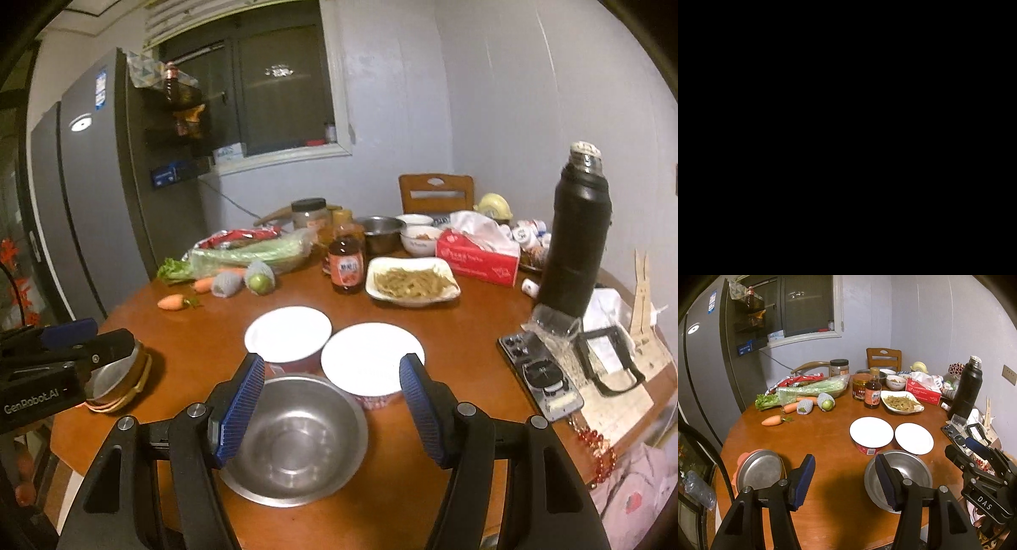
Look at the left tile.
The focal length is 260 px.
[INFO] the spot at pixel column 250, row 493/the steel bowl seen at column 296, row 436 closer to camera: spot at pixel column 250, row 493
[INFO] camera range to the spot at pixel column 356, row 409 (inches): 8.8
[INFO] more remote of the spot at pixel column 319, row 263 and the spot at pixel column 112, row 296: spot at pixel column 112, row 296
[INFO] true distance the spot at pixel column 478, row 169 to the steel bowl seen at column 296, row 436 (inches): 52.8
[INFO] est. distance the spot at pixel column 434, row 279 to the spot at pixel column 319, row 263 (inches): 10.9
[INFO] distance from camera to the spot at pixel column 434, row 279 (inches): 18.3
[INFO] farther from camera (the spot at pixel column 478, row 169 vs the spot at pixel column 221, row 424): spot at pixel column 478, row 169
